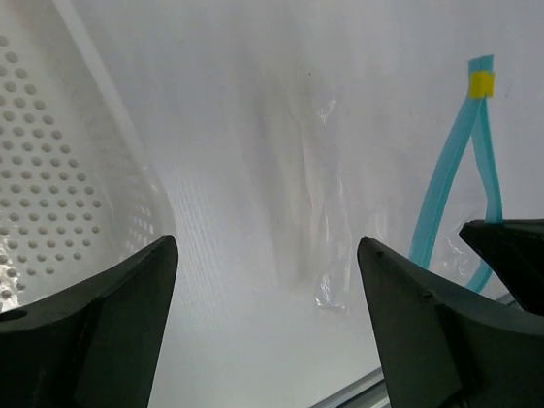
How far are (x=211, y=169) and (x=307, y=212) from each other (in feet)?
0.37

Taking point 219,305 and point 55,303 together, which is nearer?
point 55,303

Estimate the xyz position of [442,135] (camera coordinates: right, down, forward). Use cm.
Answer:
(21.8, -8.8, 47.7)

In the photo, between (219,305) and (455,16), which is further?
(455,16)

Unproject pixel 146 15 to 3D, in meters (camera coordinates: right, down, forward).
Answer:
(-0.103, -0.156, 0.308)

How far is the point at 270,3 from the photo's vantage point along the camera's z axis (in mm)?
356

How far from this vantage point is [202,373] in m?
0.36

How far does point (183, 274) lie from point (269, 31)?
0.24 m

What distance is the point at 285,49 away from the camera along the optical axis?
367 millimetres

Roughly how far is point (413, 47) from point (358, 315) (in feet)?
1.06

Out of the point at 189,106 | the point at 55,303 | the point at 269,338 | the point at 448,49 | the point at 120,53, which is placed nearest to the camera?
the point at 55,303

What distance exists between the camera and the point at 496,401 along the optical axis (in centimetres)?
6.3

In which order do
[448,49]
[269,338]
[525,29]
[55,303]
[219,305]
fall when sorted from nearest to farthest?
[55,303] < [219,305] < [269,338] < [448,49] < [525,29]

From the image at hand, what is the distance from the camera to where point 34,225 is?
28.3 centimetres

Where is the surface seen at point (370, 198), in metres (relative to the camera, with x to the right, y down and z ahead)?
(0.114, -0.007, 0.433)

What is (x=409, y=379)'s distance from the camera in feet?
0.32

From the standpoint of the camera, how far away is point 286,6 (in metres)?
0.36

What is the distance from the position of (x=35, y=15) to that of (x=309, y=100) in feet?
0.79

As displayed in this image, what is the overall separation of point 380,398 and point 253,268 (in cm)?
25.5

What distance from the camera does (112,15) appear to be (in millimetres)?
296

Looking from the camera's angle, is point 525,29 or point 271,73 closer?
point 271,73

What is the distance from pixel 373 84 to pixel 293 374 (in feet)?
1.08

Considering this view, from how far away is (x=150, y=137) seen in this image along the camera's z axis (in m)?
0.32
